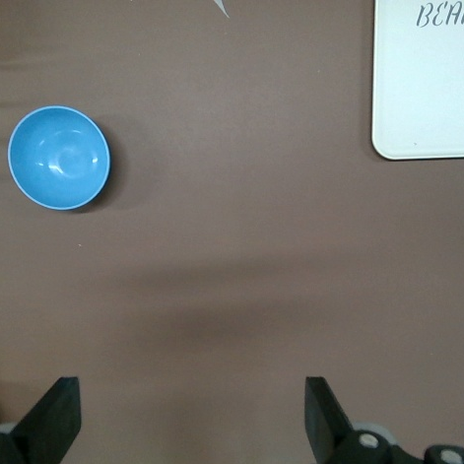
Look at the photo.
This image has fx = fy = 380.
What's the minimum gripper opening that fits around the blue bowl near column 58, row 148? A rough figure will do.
About 0.14 m across.
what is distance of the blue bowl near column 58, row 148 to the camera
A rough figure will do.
Depth: 0.54 m.
